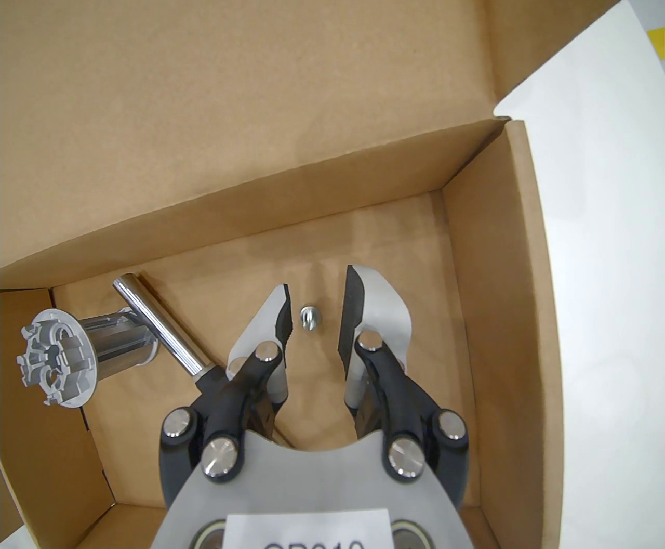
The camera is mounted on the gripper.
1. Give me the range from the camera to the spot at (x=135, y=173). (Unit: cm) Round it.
10 centimetres.
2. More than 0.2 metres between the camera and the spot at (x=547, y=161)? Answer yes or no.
No.
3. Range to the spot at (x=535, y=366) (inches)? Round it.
3 inches.
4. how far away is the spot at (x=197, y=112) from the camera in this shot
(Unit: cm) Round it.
9 centimetres.
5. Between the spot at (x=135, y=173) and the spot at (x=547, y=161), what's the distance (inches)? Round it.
8 inches.
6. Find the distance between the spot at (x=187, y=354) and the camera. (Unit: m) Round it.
0.16 metres.
